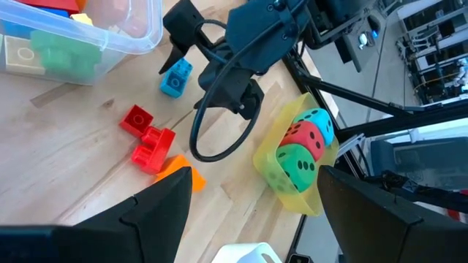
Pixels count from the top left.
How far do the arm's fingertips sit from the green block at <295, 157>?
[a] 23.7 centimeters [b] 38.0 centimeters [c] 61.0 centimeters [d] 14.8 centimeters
[b] 38.0 centimeters
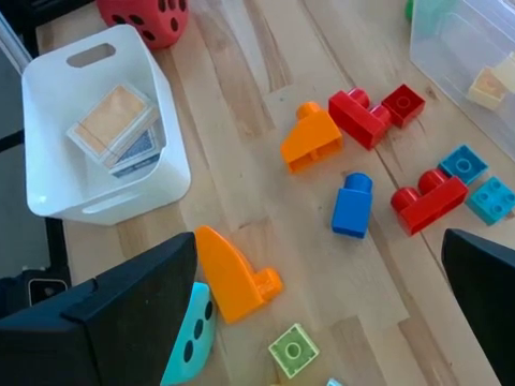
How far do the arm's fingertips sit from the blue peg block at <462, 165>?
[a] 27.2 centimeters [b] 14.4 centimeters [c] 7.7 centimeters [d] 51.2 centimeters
[a] 27.2 centimeters
